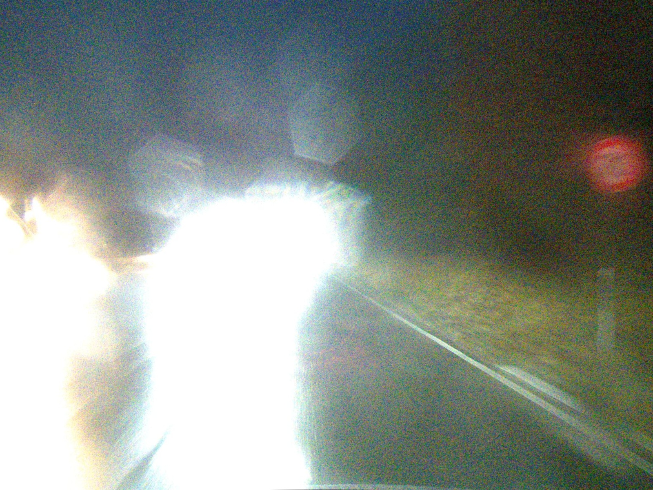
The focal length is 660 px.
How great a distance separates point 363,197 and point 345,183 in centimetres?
590

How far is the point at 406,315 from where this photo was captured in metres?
15.5

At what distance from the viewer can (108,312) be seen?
48.9 ft

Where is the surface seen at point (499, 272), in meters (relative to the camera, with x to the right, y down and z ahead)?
(4.64, 0.70, 17.75)

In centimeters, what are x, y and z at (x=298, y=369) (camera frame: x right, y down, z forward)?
(-35, 149, 823)

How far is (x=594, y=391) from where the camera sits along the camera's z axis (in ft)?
22.4

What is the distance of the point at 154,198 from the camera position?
203 feet

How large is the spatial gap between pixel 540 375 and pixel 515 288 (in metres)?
7.65

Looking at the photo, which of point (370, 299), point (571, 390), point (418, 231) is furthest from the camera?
point (418, 231)

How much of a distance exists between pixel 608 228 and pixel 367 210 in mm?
42574

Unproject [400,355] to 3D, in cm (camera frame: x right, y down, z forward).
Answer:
(107, 153, 959)

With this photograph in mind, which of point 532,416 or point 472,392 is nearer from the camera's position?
point 532,416

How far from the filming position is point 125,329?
11770 mm

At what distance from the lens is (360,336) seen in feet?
39.0

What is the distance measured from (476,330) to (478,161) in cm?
1256

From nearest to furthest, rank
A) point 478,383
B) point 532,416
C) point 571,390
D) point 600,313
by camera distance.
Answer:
point 532,416
point 571,390
point 478,383
point 600,313

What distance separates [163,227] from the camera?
61830mm

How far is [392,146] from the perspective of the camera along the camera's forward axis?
37857 millimetres

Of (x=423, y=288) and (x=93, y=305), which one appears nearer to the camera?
(x=93, y=305)

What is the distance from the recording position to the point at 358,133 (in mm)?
66243

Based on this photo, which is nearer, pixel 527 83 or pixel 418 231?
pixel 527 83

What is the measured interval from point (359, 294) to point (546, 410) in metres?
15.3

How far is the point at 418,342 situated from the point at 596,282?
349cm
